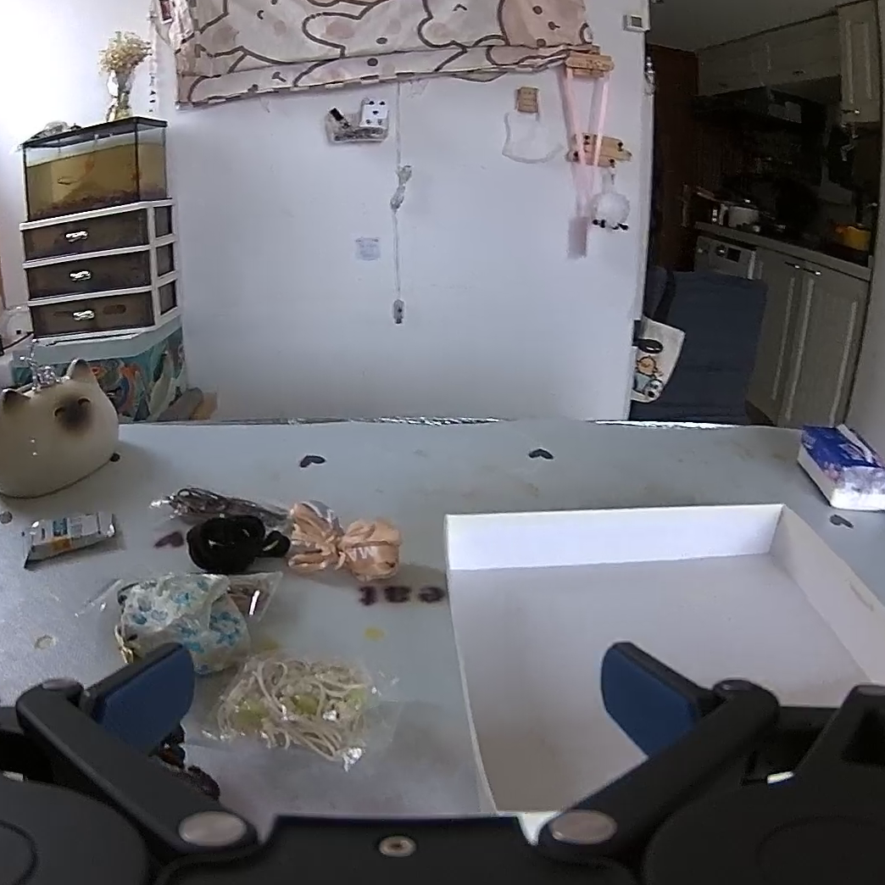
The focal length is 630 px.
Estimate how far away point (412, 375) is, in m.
1.583
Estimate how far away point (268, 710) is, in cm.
33.6
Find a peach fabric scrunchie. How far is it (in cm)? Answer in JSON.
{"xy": [368, 548], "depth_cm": 49.7}
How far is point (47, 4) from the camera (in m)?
1.073
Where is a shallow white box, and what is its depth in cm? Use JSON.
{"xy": [720, 593], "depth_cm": 46.7}
